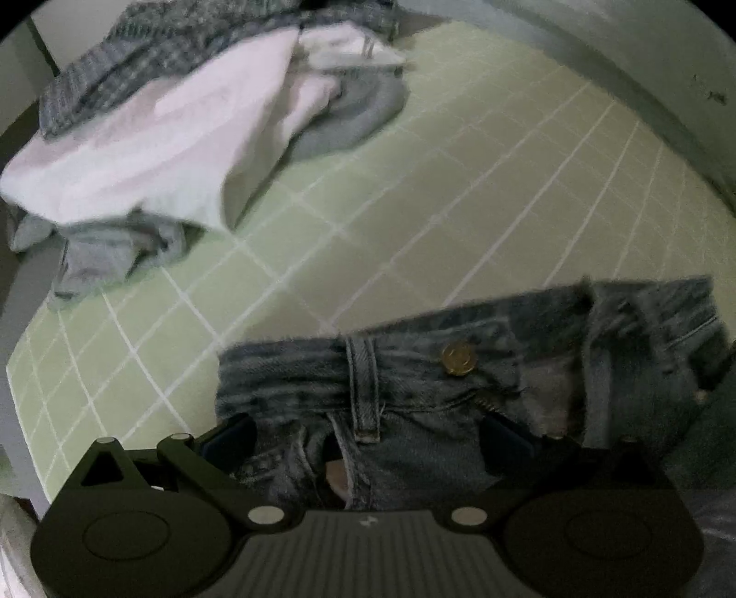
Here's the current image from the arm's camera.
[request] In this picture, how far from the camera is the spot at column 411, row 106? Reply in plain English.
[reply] The depth of the spot at column 411, row 106 is 241 millimetres.
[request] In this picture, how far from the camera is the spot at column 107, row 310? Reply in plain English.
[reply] The depth of the spot at column 107, row 310 is 185 millimetres.
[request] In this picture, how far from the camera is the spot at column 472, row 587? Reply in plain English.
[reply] The depth of the spot at column 472, row 587 is 40 millimetres.
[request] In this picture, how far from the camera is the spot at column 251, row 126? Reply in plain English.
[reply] The depth of the spot at column 251, row 126 is 172 millimetres.
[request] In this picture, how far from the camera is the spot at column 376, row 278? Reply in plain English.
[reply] The depth of the spot at column 376, row 278 is 188 millimetres.
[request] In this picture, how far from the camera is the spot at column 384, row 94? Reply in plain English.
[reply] The depth of the spot at column 384, row 94 is 224 millimetres.
